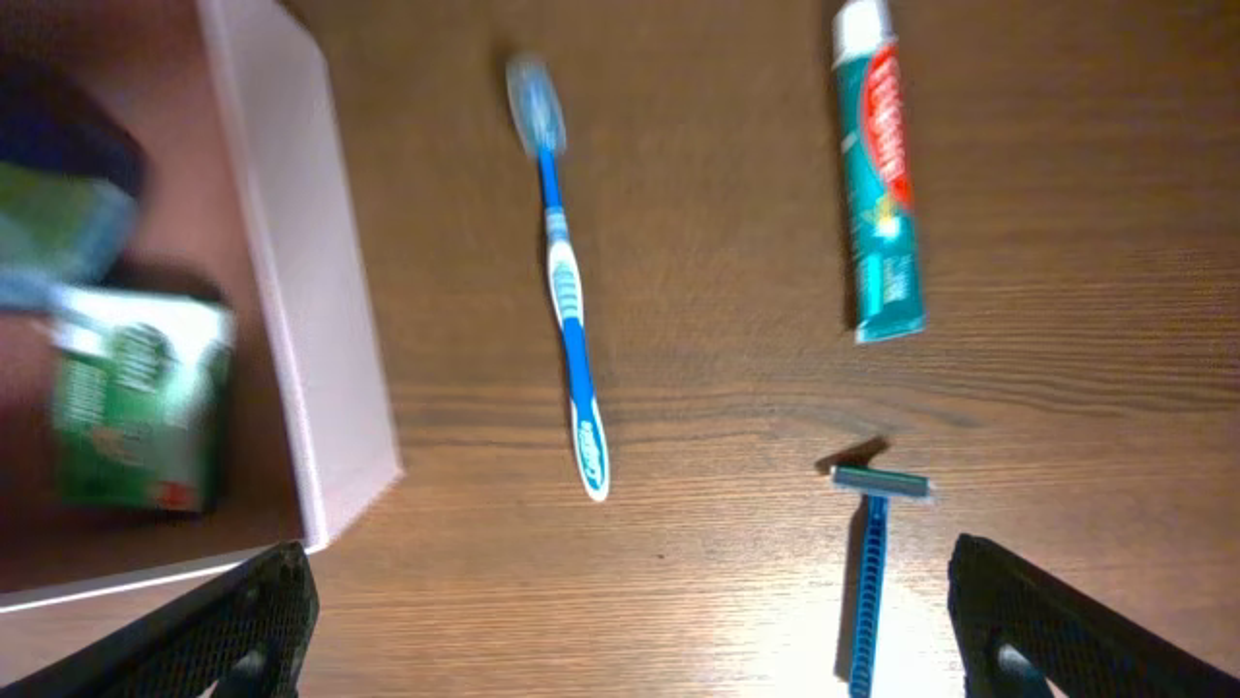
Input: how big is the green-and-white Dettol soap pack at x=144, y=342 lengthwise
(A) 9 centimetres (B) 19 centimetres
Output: (A)
